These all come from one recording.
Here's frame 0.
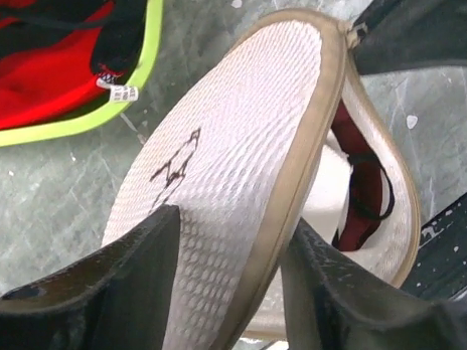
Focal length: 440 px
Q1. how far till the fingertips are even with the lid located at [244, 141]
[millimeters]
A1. 17 mm

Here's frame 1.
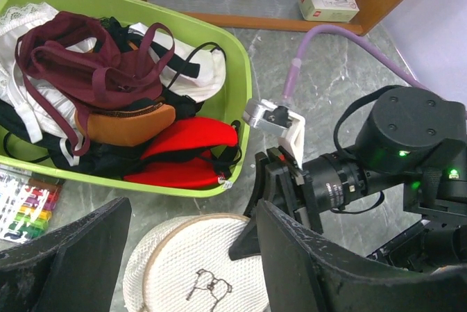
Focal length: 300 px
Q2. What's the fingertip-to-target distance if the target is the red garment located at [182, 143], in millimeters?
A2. 231 mm

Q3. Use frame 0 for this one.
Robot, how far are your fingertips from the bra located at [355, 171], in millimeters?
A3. 57 mm

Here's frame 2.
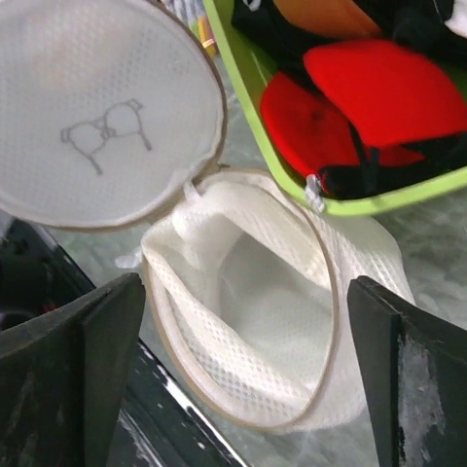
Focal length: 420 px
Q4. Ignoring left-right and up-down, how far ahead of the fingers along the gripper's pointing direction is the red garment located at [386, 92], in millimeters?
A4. 117 mm

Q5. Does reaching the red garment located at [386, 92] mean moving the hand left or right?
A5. right

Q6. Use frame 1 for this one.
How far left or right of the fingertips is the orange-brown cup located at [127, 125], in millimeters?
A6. left 82 mm

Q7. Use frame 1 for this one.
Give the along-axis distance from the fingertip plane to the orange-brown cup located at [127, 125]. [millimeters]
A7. 165 mm

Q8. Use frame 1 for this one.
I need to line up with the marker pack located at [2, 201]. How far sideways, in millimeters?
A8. left 256 mm

